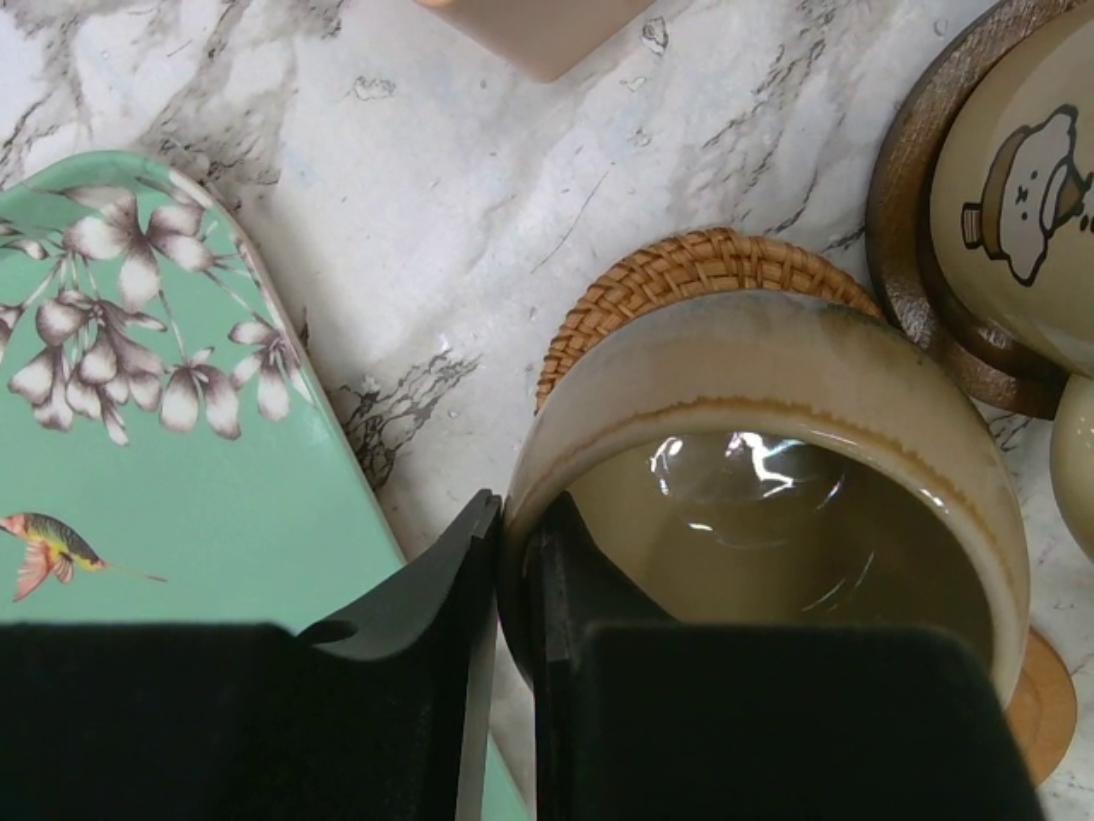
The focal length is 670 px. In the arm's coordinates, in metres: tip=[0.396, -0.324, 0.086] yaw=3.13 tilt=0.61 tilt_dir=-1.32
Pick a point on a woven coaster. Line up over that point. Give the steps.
Woven coaster: pixel (715, 260)
Where the gripper would land: (564, 421)
Offset right in the picture ≈ 0.042 m
Offset up in the picture ≈ 0.049 m
Picture right, in the arm's axes = (cos(yaw), sin(yaw)) = (cos(3.13), sin(3.13)) = (-1.000, 0.012)
Picture up, in the arm's axes = (-sin(yaw), cos(yaw)) = (-0.012, -1.000)
Move = offset right × picture right + offset up × picture up = 0.042 × (-1.000, 0.012) + 0.049 × (-0.012, -1.000) = (-0.043, -0.048) m
Goal = tip + move = (0.396, -0.324) + (-0.043, -0.048) = (0.353, -0.372) m
Distance to move = √((-0.043)² + (-0.048)²) = 0.064 m
Already lined up (within 0.02 m)? 0.064 ≥ 0.02, so no
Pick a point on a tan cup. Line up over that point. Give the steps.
Tan cup: pixel (1012, 195)
Where the gripper would land: (564, 421)
Offset right in the picture ≈ 0.092 m
Offset up in the picture ≈ 0.064 m
Picture right, in the arm's axes = (cos(yaw), sin(yaw)) = (cos(3.13), sin(3.13)) = (-1.000, 0.012)
Picture up, in the arm's axes = (-sin(yaw), cos(yaw)) = (-0.012, -1.000)
Move = offset right × picture right + offset up × picture up = 0.092 × (-1.000, 0.012) + 0.064 × (-0.012, -1.000) = (-0.093, -0.063) m
Goal = tip + move = (0.396, -0.324) + (-0.093, -0.063) = (0.303, -0.387) m
Distance to move = √((-0.093)² + (-0.063)²) = 0.112 m
Already lined up (within 0.02 m)? 0.112 ≥ 0.02, so no
